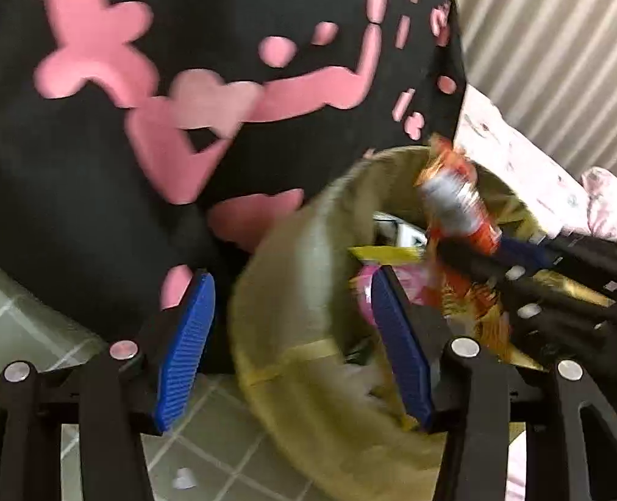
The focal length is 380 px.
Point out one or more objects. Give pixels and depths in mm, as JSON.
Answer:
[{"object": "yellow-lined trash bin", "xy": [295, 280], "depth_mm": 195}]

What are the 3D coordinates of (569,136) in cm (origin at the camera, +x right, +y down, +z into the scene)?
(140.8, -54.0, 157.1)

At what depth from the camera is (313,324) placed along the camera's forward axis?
18.6 cm

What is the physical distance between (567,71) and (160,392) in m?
2.04

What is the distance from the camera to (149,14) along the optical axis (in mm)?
159

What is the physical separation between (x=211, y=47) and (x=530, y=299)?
207mm

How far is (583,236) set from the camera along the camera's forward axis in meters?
0.18

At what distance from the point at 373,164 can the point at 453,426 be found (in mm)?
194

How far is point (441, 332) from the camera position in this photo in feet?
0.31

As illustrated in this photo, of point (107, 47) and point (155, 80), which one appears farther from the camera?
point (155, 80)

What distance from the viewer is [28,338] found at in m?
0.17

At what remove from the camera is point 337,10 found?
224 mm

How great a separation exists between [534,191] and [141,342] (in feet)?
4.55

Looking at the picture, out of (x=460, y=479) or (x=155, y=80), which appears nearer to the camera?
(x=460, y=479)

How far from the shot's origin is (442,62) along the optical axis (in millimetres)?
814

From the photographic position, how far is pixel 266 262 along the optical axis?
9.23 inches

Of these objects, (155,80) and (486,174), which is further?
(486,174)

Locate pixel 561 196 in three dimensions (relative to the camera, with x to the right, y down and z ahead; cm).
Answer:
(100.7, -17.0, 122.7)
